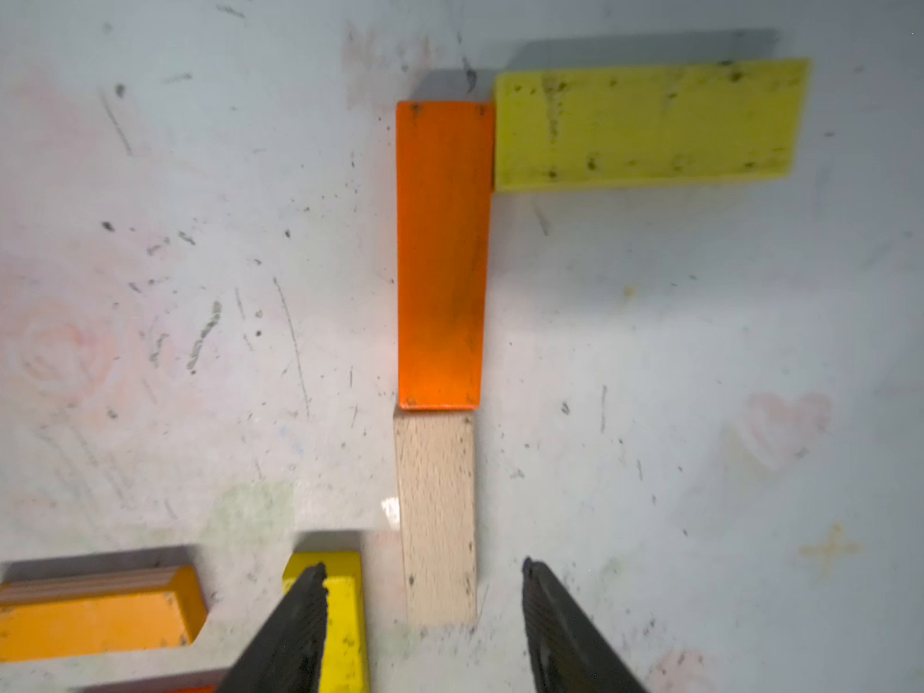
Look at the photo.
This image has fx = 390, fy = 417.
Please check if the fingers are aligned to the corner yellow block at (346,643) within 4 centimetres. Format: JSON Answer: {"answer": false}
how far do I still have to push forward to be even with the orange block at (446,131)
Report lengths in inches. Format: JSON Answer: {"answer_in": 2.7}
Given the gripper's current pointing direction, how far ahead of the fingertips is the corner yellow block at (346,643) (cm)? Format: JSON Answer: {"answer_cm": 3.3}
